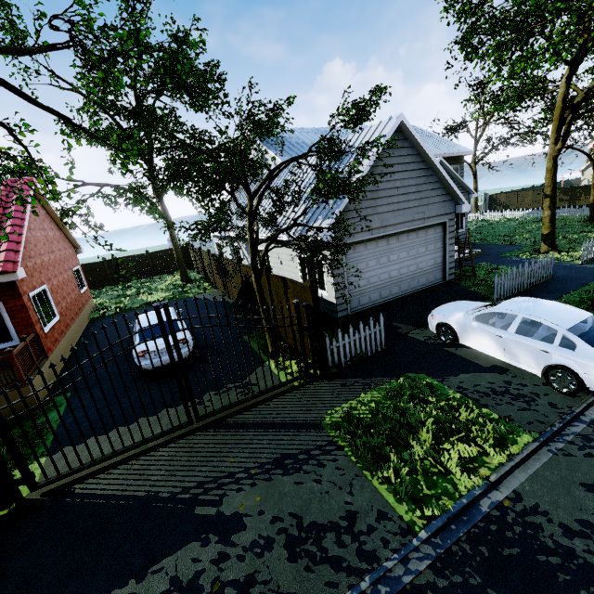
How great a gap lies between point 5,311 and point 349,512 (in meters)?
11.0

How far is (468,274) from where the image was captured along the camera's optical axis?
14.2 m

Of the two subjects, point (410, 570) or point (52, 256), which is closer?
point (410, 570)

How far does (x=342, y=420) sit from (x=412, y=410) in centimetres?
149

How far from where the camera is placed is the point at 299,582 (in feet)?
12.5

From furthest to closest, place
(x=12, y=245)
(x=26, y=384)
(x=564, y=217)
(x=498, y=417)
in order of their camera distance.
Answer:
(x=564, y=217) > (x=12, y=245) > (x=26, y=384) > (x=498, y=417)

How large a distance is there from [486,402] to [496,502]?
7.61 feet

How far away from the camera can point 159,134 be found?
16.7 metres

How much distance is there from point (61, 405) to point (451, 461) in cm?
976

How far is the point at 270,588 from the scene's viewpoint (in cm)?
377

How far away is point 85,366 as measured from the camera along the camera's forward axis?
34.5 feet

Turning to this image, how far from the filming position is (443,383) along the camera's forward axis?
7035 mm

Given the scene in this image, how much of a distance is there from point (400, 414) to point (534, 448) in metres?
2.24

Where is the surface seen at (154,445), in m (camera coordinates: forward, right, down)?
(6.40, -3.07, 3.19)

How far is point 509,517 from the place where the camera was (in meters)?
4.20

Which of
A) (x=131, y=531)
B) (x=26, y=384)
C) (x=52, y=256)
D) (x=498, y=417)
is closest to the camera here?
(x=131, y=531)

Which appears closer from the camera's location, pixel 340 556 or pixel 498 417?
pixel 340 556

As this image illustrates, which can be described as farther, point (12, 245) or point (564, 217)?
point (564, 217)

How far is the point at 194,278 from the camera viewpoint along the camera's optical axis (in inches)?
901

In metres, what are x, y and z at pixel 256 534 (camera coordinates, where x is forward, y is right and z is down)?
(4.39, -0.60, 3.50)

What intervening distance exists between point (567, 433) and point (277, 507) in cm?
533

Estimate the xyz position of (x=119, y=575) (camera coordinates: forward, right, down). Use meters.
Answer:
(4.09, -2.45, 3.84)

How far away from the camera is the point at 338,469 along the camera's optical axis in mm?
5230
